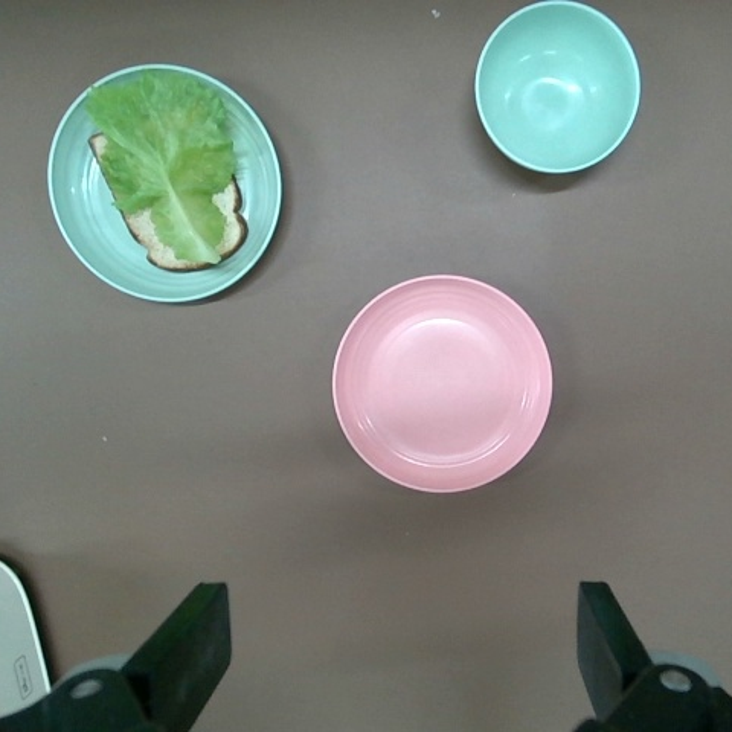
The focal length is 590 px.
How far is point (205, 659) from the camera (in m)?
0.136
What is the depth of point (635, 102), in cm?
47.5
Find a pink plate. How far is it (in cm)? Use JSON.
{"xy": [443, 374], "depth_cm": 55.5}
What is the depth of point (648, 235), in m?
0.545
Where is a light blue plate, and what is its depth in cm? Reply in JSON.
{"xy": [96, 235], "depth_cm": 52.0}
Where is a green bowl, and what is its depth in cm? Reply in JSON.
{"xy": [557, 77], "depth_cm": 51.3}
